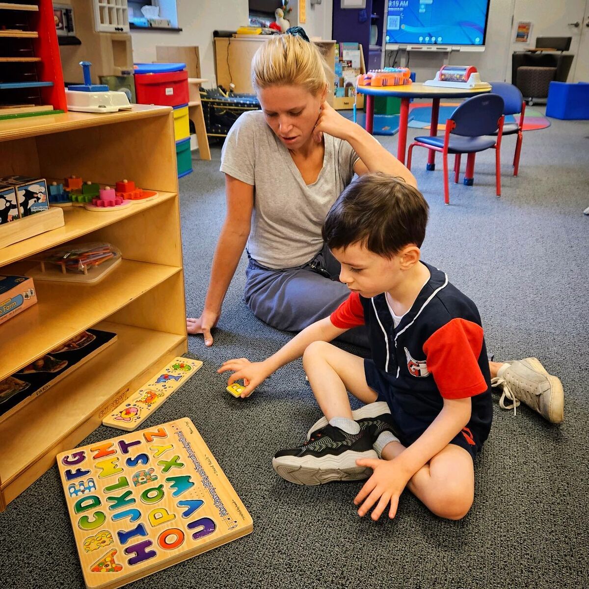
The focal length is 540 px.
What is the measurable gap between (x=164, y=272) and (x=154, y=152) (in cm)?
32

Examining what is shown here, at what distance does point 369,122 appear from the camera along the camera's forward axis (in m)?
3.58

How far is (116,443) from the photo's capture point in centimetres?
121

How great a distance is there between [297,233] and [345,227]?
736 mm

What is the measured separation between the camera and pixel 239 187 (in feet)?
5.23

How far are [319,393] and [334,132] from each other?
69cm

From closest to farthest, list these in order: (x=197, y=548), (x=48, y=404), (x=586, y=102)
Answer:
(x=197, y=548) → (x=48, y=404) → (x=586, y=102)

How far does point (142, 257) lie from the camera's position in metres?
1.60

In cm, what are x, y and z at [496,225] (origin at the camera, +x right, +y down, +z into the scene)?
(106, -36, 285)

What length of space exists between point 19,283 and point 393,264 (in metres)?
0.87

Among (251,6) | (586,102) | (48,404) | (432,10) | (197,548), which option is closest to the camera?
(197,548)

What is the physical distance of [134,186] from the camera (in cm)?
147

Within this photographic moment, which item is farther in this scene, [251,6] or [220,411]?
[251,6]

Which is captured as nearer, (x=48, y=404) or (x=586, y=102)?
(x=48, y=404)

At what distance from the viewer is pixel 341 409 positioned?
1.23 m

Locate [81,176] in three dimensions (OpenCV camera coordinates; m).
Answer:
(-0.60, -0.33, 1.53)

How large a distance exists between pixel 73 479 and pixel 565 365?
1.32 meters

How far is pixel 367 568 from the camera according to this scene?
952 mm

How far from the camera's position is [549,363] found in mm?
1573

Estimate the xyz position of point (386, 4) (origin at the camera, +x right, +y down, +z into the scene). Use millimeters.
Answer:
(1337, -4240, 7953)

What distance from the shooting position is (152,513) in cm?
103

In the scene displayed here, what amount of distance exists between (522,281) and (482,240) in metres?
0.51

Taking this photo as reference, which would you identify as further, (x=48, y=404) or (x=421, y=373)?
(x=48, y=404)
